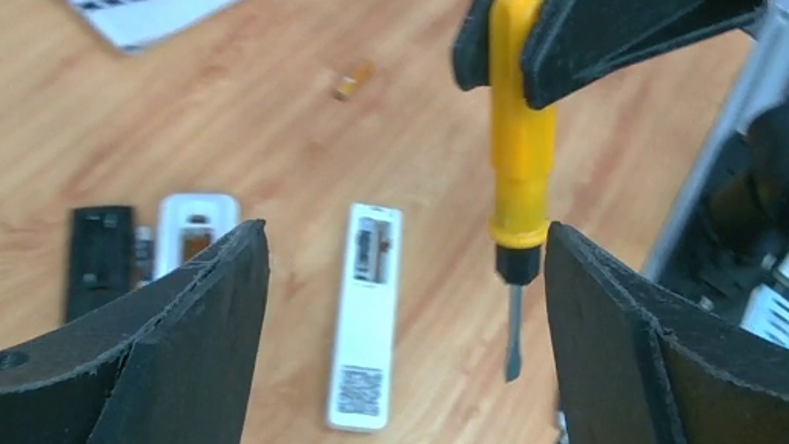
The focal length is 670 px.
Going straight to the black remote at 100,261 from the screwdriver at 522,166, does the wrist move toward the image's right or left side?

left

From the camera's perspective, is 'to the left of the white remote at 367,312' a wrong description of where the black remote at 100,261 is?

no

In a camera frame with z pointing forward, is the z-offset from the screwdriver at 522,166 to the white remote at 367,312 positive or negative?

positive

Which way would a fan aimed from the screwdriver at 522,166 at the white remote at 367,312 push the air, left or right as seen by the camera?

left

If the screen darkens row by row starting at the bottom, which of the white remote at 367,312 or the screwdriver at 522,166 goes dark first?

the white remote

